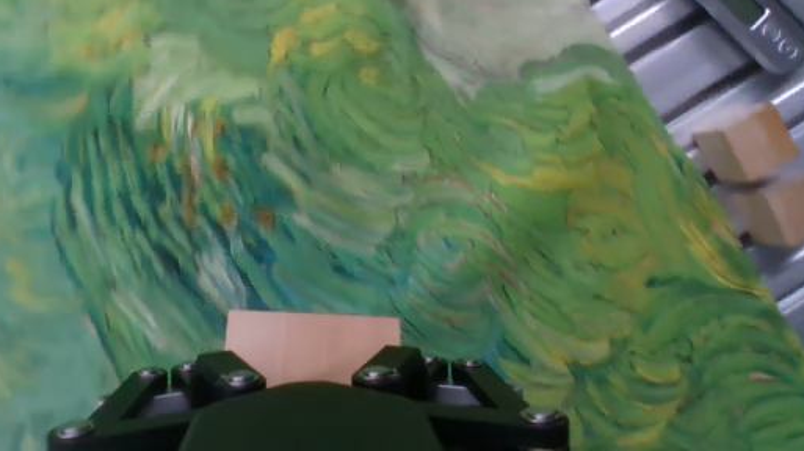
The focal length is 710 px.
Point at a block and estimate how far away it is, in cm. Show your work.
Position in the image: (746, 146)
Edges: (727, 113), (764, 177)
Size in pixels = √((764 - 727)² + (177 - 113)²) = 74 px
Physical size ≈ 3.8 cm
Depth = focal length × physical size / size in pixels = 710 × 3.8 / 74 = 36.5 cm
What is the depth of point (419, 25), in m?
0.392
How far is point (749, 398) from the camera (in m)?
0.391
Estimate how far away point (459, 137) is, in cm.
39.1
